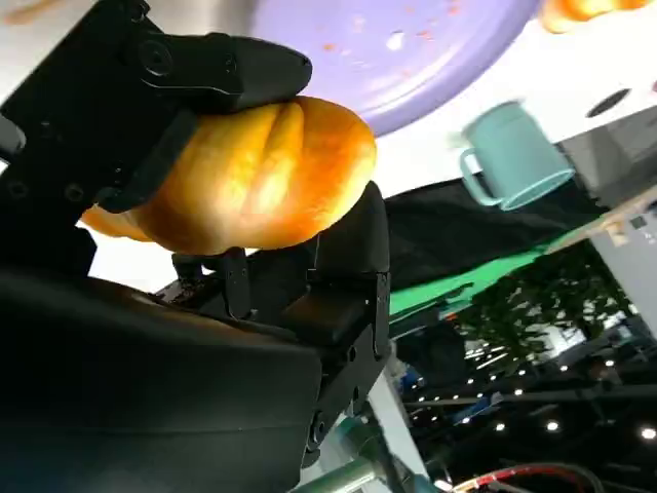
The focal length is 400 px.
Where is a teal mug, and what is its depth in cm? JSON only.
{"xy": [520, 164], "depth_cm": 40.3}
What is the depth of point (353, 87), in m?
0.280
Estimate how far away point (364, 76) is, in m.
0.276
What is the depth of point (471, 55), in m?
0.288
